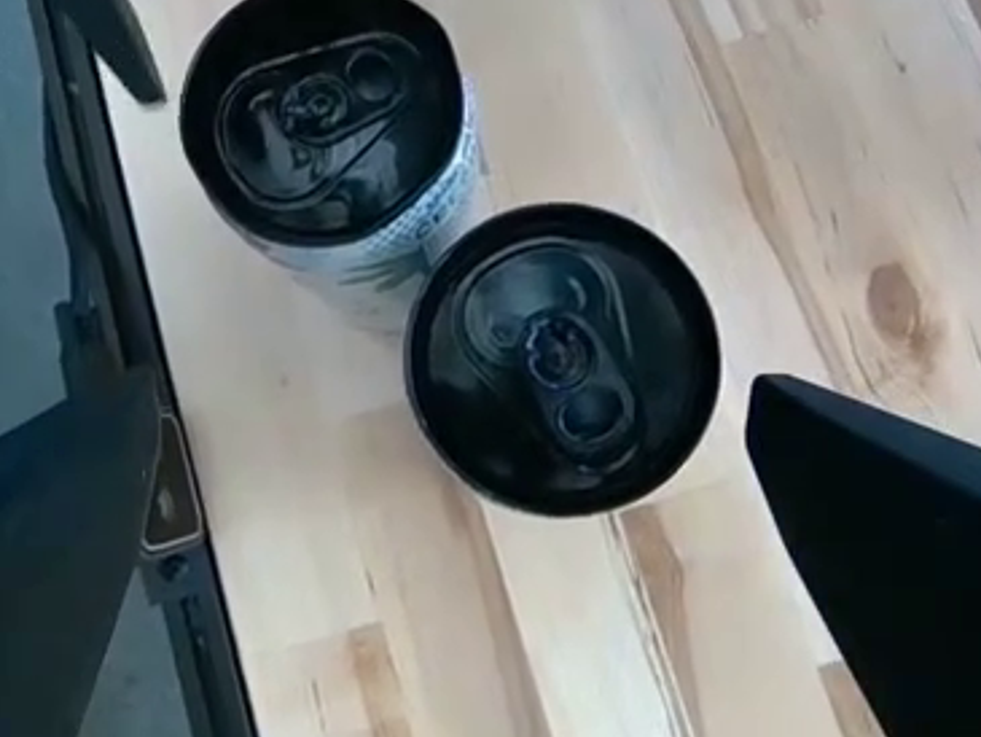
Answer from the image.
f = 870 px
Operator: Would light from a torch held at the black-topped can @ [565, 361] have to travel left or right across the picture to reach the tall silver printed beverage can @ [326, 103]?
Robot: left
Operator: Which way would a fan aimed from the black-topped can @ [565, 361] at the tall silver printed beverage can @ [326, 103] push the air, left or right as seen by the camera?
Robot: left
